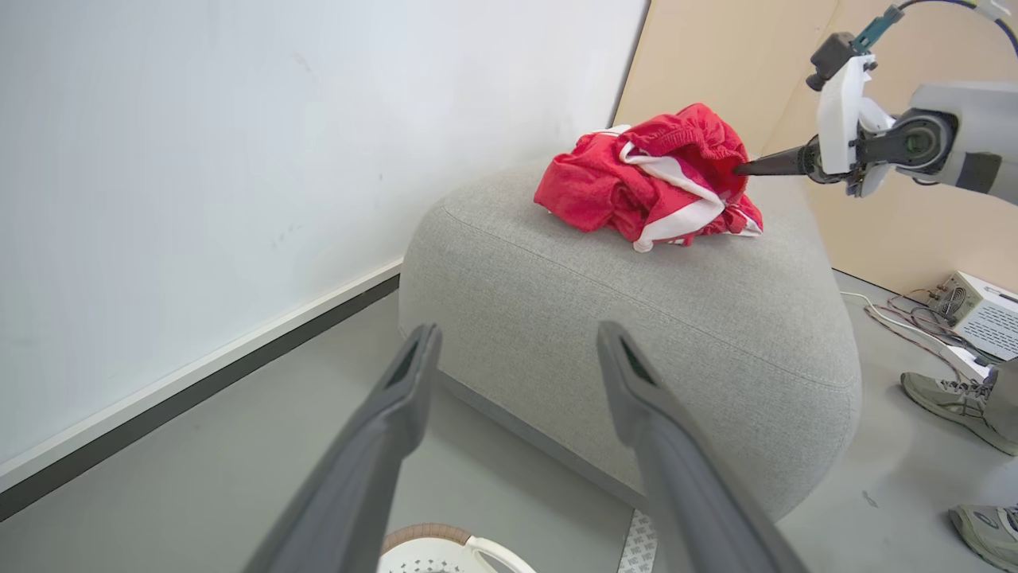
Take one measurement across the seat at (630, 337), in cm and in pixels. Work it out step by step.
Actual size ~ 55.8 cm
Opposite edges: (399, 320), (857, 355)
Size in pixels = sqrt((857 - 399)**2 + (355 - 320)**2) = 459 px
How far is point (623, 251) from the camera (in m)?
0.441
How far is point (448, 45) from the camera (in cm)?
67.6
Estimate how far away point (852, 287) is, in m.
1.374
